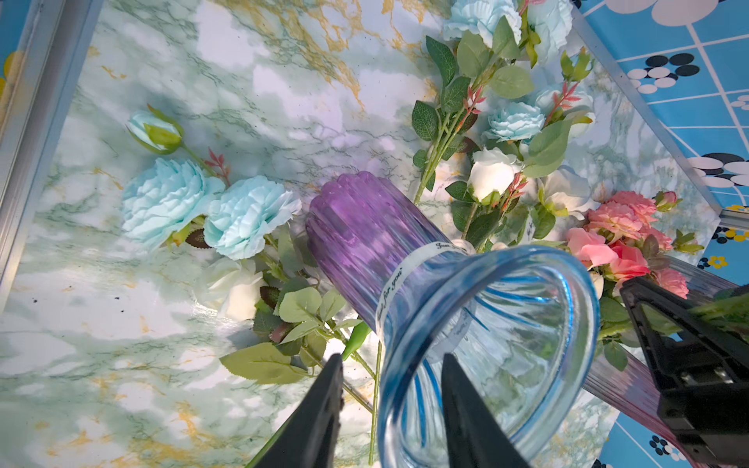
(1) Does the blue flower near (x=256, y=205) fail to be nearer the camera than the pink flower near (x=586, y=244)?
a) no b) yes
Solution: a) no
(2) If you cropped inward from the left edge of this photo, which would be cut off first, the blue flower near (x=256, y=205) or the pink flower near (x=586, y=244)?
a) the pink flower b) the blue flower
Solution: b) the blue flower
(3) If the frame were rotated by one half-turn, where would the blue flower near (x=256, y=205) sit relative to the pink flower near (x=586, y=244), left or right?
a) left b) right
Solution: b) right
(4) Comparing closeness to the camera, which of these claims is accurate: the blue flower near (x=256, y=205) is nearer or the pink flower near (x=586, y=244) is nearer?
a) the blue flower is nearer b) the pink flower is nearer
Solution: a) the blue flower is nearer
